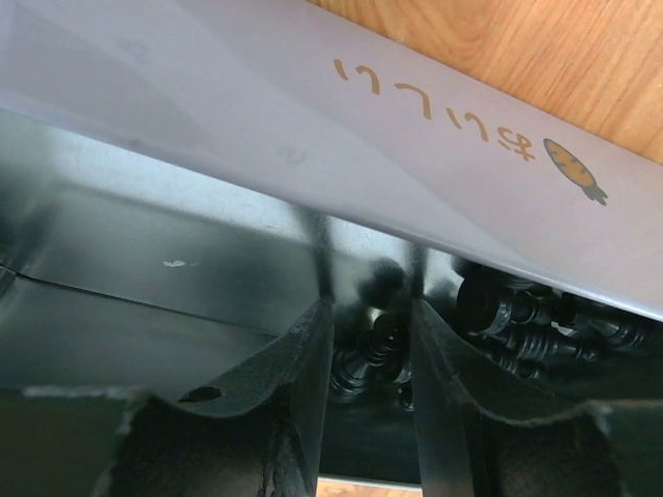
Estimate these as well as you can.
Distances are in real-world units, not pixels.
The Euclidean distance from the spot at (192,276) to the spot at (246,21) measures 0.092 metres.
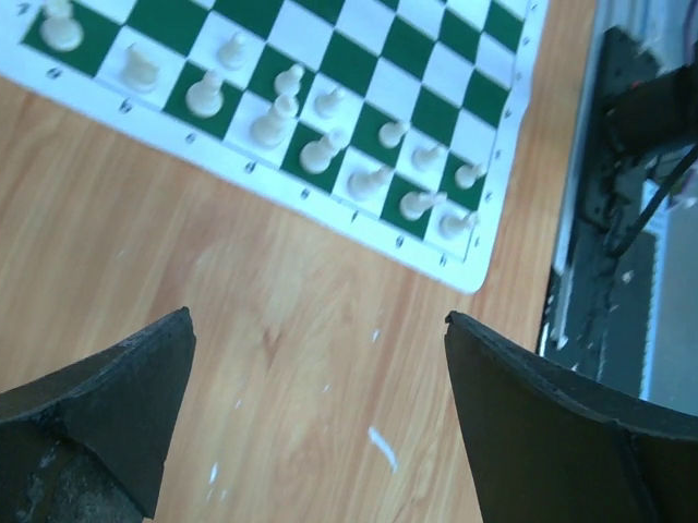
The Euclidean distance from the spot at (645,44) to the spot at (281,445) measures 0.508 metres.
